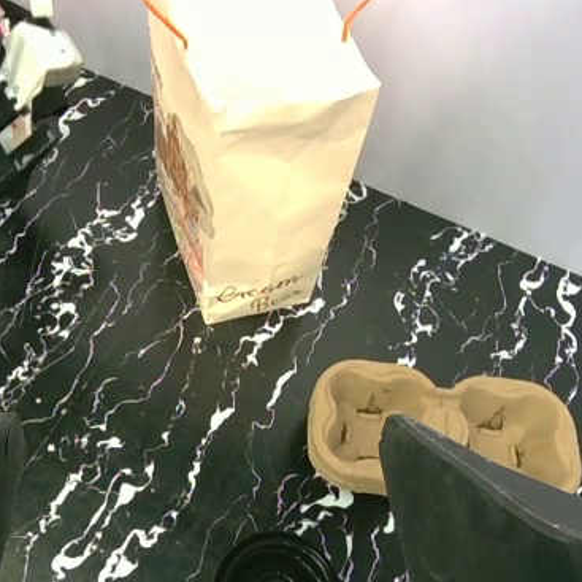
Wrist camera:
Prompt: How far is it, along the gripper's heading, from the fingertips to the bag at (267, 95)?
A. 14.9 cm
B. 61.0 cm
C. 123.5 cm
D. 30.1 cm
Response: D

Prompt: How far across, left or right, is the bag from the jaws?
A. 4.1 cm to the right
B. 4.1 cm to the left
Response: A

